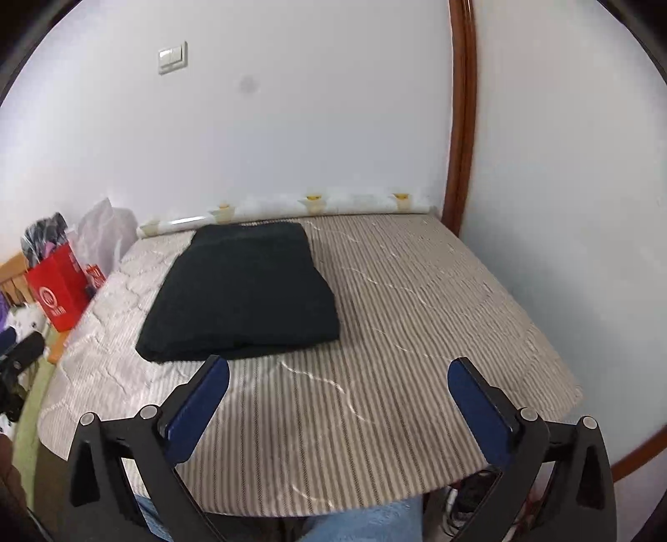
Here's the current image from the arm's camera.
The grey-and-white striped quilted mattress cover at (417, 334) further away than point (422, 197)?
no
